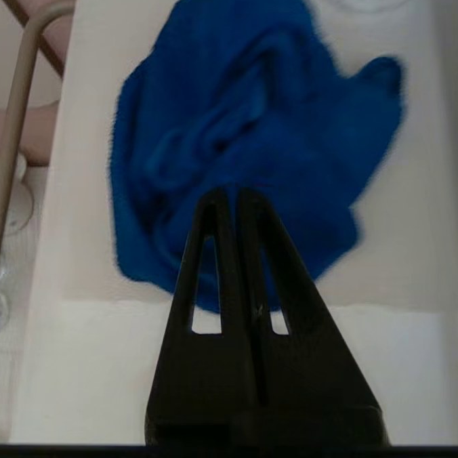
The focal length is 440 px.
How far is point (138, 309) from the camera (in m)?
0.228
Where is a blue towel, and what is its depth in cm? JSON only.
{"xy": [244, 114], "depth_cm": 16.9}
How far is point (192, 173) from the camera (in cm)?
18.3
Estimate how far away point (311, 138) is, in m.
0.191
